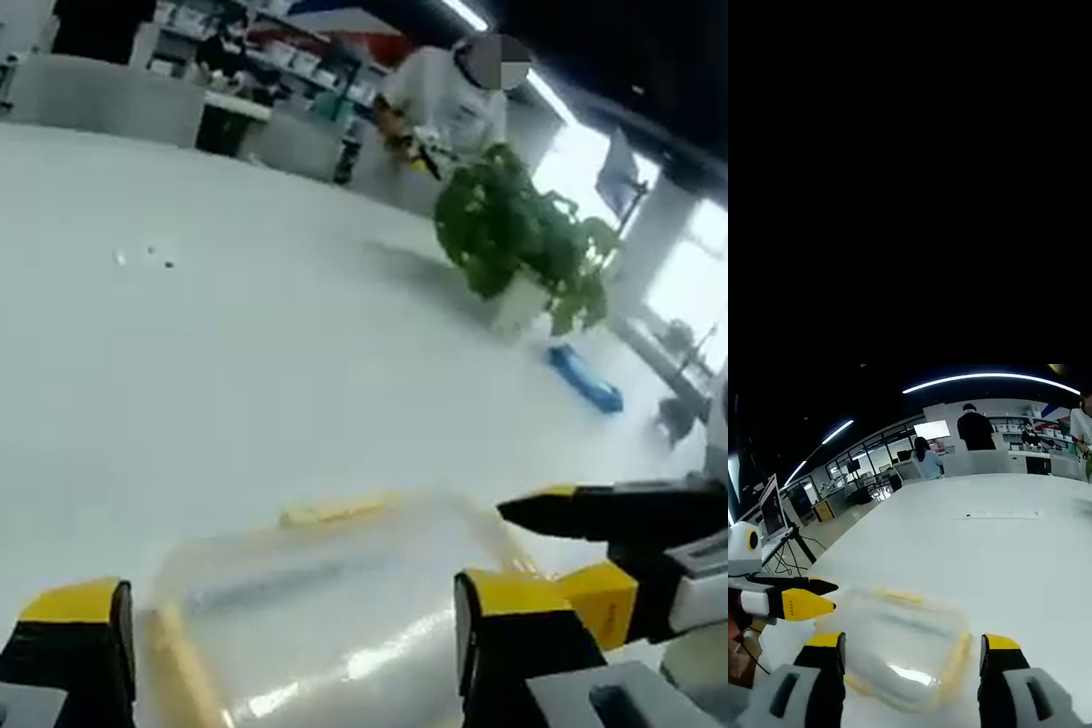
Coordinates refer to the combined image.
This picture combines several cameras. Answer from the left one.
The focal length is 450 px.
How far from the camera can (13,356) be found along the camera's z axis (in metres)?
0.234

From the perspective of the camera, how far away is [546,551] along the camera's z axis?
0.353 m

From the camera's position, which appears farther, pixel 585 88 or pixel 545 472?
pixel 585 88

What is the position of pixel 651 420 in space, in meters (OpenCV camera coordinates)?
(0.721, 0.134, 0.954)

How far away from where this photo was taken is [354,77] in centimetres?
390.5

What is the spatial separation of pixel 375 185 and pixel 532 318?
2.912 ft

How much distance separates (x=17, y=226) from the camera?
1.151 ft

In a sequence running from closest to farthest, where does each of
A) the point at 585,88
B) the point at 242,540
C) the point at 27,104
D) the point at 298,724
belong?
the point at 298,724
the point at 242,540
the point at 27,104
the point at 585,88

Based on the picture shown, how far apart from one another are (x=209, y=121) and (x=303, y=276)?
2833 millimetres

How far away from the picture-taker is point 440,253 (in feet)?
3.637

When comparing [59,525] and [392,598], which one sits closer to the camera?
[59,525]

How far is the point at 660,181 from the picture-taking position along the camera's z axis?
3989 mm

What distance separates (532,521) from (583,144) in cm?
576.7

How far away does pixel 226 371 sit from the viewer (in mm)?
337

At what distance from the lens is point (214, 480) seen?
0.252m

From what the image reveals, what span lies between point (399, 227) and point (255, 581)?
3.382ft

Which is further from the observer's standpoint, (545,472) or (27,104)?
(27,104)

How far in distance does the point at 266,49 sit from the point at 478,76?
3857 millimetres

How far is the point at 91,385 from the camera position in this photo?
0.255 m

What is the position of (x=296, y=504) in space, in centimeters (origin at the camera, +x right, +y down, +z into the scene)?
(-4.0, 8.7, 27.0)

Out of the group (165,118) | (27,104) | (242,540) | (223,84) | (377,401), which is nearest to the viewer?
(242,540)

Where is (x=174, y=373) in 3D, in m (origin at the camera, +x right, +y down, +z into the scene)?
(-0.135, 0.007, 0.306)

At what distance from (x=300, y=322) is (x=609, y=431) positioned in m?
0.563
